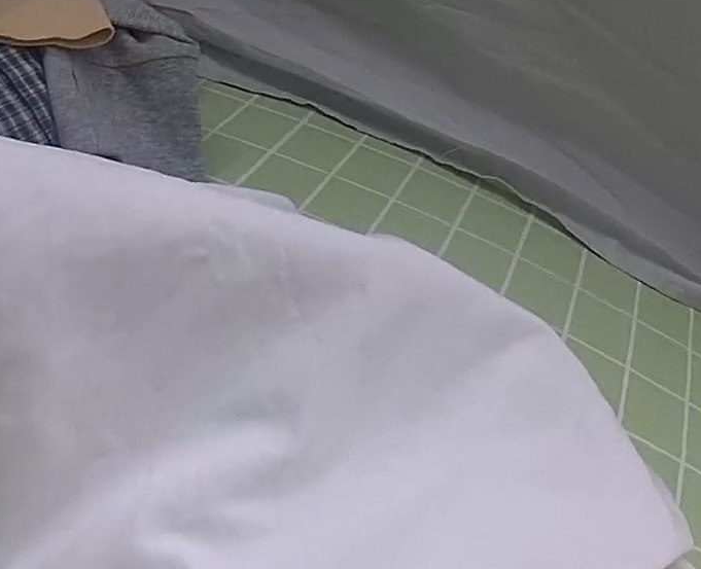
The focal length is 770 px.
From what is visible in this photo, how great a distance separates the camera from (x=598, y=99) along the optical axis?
1.447ft

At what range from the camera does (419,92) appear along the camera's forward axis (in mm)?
489

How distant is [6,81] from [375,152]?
227 mm

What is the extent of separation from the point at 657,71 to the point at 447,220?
156 millimetres

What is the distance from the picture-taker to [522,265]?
434mm

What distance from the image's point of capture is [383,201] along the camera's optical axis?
0.446 m

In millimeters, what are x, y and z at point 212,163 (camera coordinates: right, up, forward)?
(-77, 72, 437)

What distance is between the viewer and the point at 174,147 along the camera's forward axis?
1.341ft

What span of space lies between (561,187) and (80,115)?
28.5 centimetres

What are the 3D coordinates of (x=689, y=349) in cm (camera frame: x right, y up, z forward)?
(19.9, -2.7, 42.3)

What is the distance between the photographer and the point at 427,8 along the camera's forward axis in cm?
45.8

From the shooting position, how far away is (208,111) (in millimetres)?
481

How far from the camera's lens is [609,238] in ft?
1.550

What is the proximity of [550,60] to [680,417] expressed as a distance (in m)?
0.219

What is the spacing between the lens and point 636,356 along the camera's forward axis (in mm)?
402

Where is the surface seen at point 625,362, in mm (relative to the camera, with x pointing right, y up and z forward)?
(148, -35, 396)
